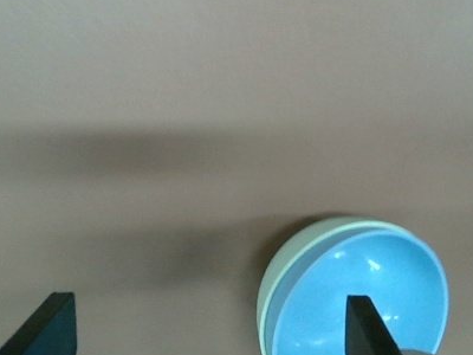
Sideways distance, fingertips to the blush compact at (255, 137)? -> I can't answer that: there isn't a blush compact in the photo.
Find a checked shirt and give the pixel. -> I can't see the checked shirt here.
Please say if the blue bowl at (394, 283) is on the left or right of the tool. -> Relative to the gripper, the blue bowl at (394, 283) is on the right.
